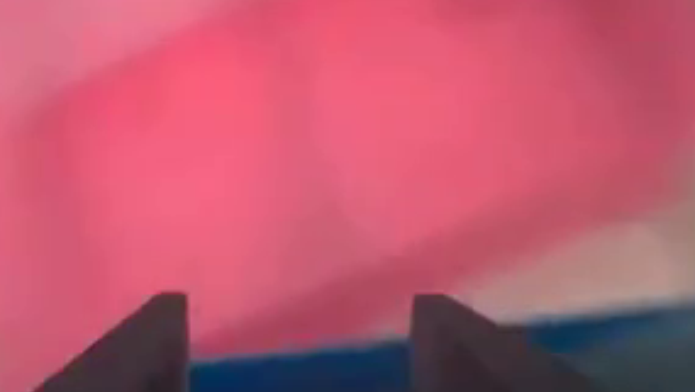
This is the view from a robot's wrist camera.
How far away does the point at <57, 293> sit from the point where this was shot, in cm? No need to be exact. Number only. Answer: 32
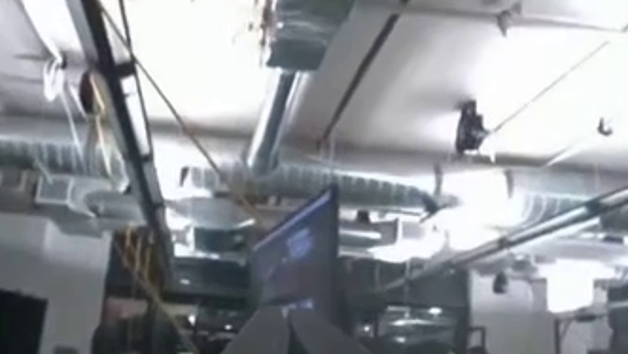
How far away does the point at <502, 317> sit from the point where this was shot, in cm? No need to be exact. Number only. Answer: 496
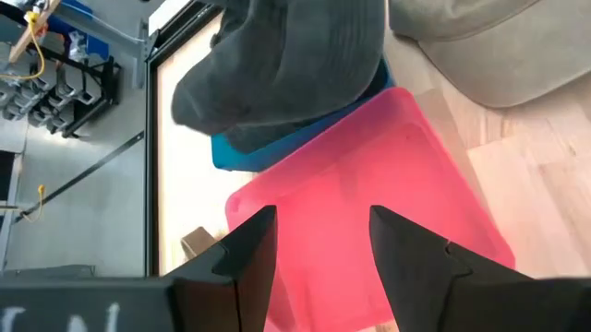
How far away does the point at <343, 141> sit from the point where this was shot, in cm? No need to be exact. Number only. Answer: 35
